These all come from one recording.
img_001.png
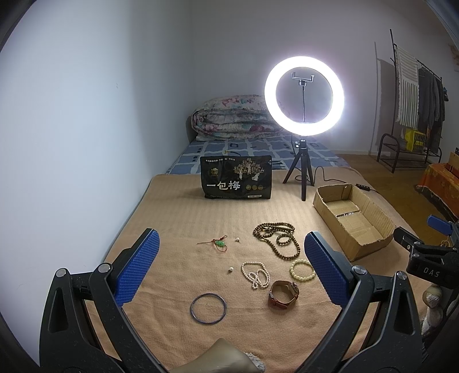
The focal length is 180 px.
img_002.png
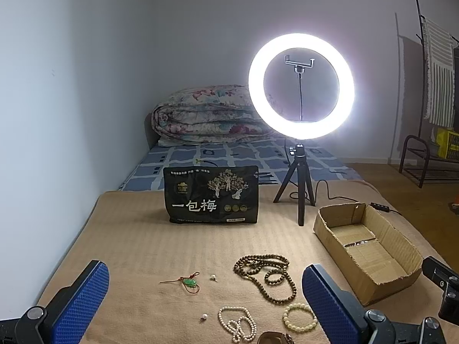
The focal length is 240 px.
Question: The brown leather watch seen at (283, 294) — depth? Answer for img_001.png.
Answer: 28.9 centimeters

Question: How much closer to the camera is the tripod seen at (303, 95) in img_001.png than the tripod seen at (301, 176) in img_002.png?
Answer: 9.4 centimeters

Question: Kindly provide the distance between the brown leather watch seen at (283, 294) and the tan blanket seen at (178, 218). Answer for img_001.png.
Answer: 37.2 centimeters

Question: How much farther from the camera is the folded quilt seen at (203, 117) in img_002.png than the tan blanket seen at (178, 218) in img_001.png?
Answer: 73.6 centimeters

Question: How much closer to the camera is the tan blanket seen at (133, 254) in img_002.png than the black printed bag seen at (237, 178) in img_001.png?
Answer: 7.7 centimeters

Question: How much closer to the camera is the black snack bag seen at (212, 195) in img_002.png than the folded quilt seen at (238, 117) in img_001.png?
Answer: 66.7 centimeters

